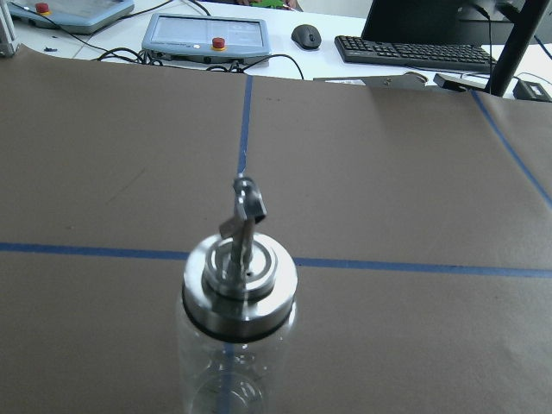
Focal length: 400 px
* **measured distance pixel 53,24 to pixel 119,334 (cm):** 91.7
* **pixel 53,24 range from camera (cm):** 94.8
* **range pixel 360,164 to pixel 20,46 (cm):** 56.8
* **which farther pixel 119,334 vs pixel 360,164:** pixel 360,164
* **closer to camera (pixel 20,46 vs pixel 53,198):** pixel 53,198
